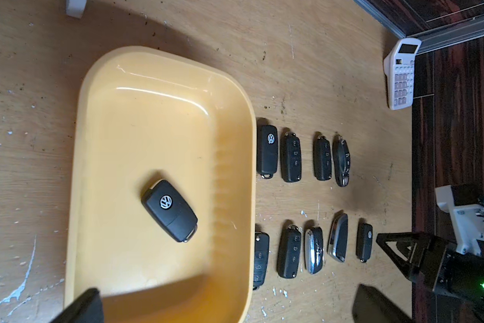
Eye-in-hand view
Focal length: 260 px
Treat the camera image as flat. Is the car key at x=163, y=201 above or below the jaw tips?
above
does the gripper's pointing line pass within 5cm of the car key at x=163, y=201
no
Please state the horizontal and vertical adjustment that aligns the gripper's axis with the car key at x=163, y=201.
6.2cm left / 7.2cm down
